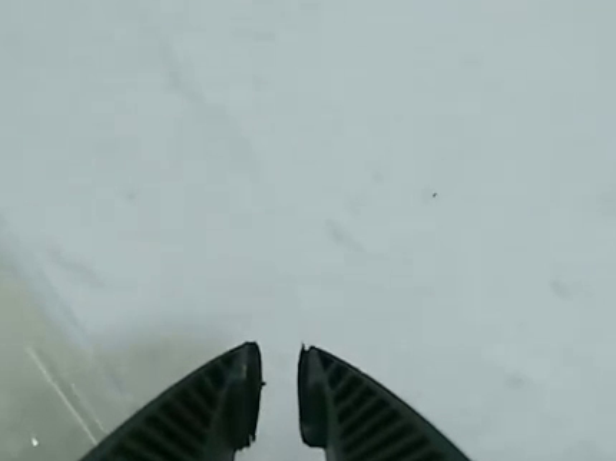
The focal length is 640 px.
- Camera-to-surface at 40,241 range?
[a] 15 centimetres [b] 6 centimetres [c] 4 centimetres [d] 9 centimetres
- a
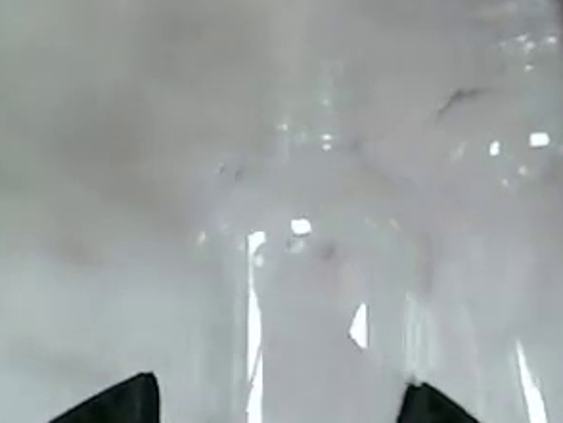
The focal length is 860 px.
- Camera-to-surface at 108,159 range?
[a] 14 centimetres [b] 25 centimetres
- a
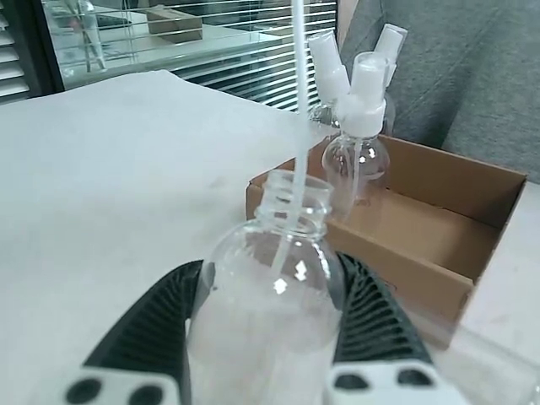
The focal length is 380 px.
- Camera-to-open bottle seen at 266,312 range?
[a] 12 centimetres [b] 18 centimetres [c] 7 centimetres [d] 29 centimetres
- a
